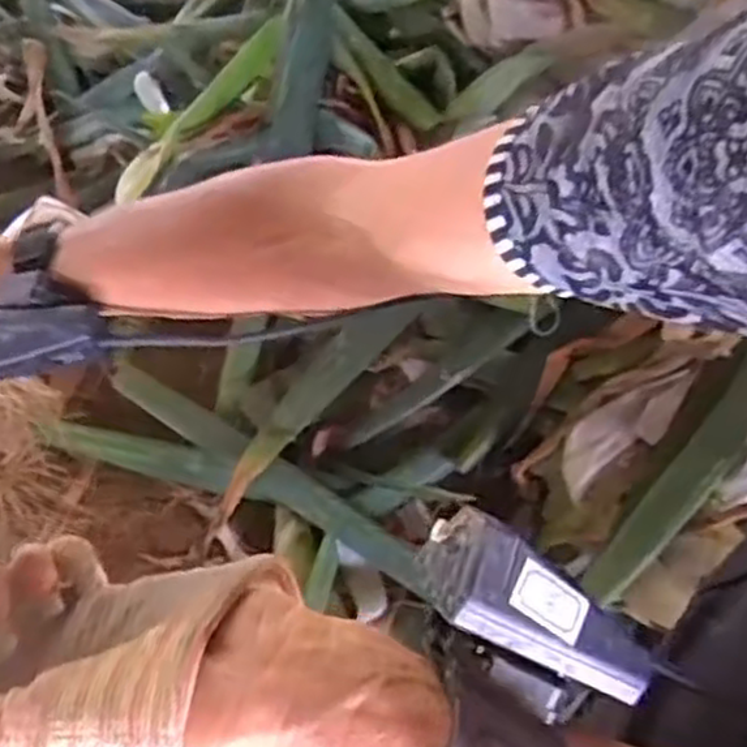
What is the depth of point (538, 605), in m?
0.250
